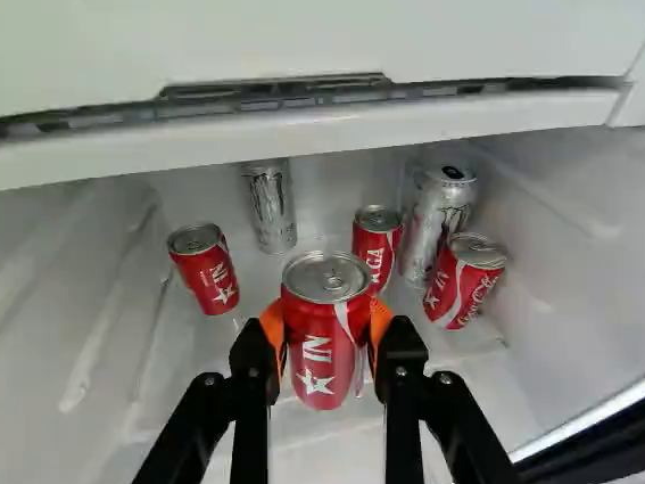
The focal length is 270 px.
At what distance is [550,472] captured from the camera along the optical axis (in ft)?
0.825

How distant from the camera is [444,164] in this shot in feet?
0.967

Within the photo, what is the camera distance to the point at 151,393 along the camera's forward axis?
0.881 feet

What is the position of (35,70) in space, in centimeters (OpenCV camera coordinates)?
(-8.7, -5.2, 8.3)

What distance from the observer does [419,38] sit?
3.97 inches

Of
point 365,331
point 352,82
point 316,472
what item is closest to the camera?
point 352,82

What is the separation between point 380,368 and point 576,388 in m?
0.222

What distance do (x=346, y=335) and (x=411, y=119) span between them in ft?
0.348

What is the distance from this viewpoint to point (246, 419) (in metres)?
0.101

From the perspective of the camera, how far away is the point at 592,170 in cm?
19.1

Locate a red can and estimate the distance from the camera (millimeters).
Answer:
[320,359], 141 millimeters

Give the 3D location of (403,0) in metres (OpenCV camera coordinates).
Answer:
(0.026, -0.078, 0.093)

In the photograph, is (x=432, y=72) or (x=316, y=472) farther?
(x=316, y=472)

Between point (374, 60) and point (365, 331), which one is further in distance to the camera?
point (365, 331)

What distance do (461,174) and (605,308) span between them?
0.159m

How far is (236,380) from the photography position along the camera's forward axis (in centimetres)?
12.1

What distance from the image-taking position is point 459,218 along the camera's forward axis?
0.928 ft

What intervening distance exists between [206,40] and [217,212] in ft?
1.153
